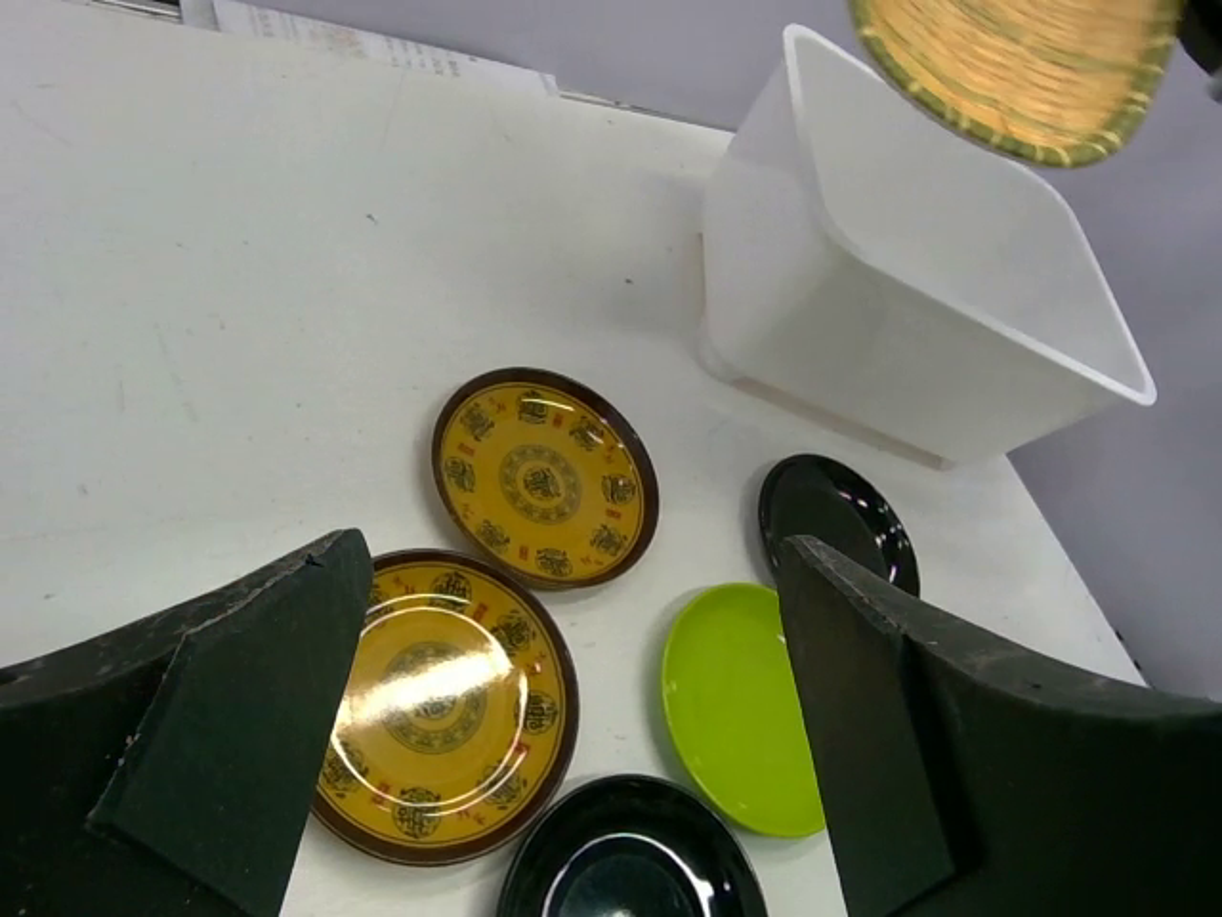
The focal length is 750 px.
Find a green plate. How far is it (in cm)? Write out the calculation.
Location: (728, 677)
Edges: (707, 590), (759, 831)
Size in the image = sqrt((759 - 707)^2 + (831 - 590)^2) = 247 px
Actual size: about 13.9 cm
Distance from the camera = focal length * actual size / size in the image = 750 * 13.9 / 247 = 42.2 cm
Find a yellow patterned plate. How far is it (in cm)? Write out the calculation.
Location: (455, 725)
Edges: (420, 864), (495, 569)
Size in the image = sqrt((495 - 420)^2 + (864 - 569)^2) = 304 px
Actual size: about 14.6 cm
Distance from the camera = focal length * actual size / size in the image = 750 * 14.6 / 304 = 36.0 cm
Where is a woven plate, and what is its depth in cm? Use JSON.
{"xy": [1045, 81], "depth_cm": 34.6}
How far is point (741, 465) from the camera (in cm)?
56.6
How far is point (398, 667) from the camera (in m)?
0.374
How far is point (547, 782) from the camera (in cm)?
37.1
